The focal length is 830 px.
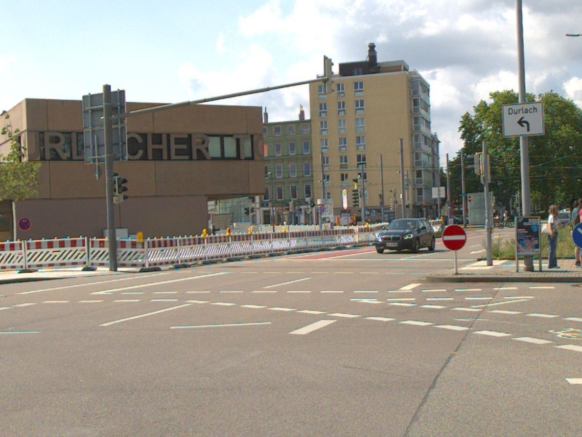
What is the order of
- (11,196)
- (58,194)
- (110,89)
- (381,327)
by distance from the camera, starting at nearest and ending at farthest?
1. (381,327)
2. (110,89)
3. (11,196)
4. (58,194)

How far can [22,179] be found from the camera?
3267 centimetres

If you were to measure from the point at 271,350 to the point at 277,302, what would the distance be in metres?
5.25

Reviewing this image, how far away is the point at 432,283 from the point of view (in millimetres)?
18389

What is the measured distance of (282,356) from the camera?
29.6 ft

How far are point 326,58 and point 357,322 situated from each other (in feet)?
51.3

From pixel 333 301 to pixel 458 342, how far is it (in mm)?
5006

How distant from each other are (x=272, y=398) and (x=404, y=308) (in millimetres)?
6792

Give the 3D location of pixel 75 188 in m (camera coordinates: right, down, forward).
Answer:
(-10.73, -1.42, 41.16)

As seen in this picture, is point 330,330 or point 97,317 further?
point 97,317

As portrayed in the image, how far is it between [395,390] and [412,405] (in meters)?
0.54

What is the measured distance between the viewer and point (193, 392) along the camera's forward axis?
731 cm

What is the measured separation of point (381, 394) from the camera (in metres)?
7.06

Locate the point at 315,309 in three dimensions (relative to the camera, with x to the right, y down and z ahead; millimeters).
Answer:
(408, 1442, 13691)

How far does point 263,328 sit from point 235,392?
13.7 ft

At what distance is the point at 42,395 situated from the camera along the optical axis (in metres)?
7.22

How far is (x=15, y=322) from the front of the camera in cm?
1276

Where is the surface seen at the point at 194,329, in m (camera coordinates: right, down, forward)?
(-1.34, 1.47, 11.48)

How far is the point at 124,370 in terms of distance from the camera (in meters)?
8.43

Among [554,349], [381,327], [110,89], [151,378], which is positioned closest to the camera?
[151,378]

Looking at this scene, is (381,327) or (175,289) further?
(175,289)

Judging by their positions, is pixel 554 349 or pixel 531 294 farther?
pixel 531 294

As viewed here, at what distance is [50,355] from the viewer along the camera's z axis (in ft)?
31.0
